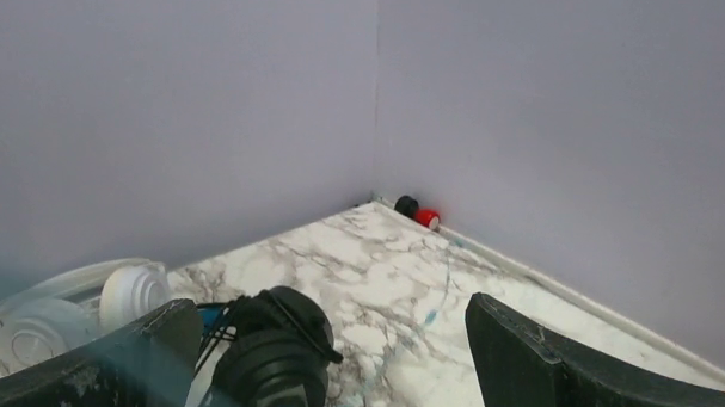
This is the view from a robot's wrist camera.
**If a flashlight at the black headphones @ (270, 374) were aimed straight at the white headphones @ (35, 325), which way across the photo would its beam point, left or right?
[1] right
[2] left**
2

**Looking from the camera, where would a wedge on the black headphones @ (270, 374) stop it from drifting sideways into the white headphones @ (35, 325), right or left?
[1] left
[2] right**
1

